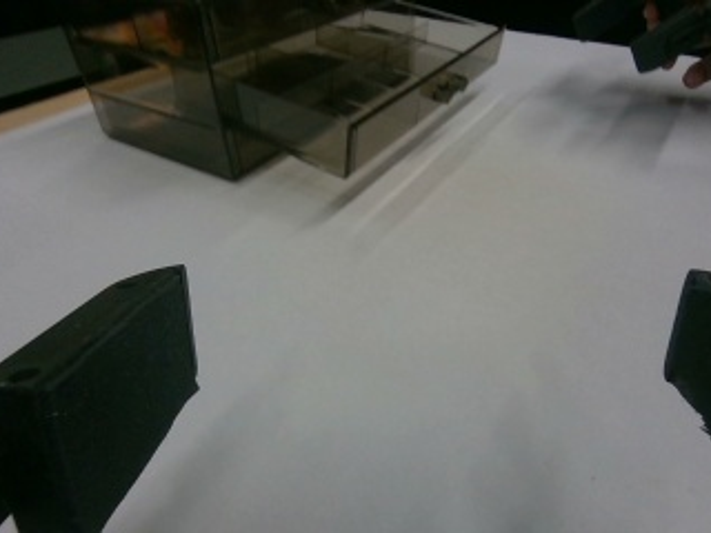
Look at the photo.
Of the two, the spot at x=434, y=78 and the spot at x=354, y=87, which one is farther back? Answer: The spot at x=354, y=87.
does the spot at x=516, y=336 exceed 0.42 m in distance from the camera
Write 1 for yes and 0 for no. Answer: 0
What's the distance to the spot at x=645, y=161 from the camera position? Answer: 0.318 m.
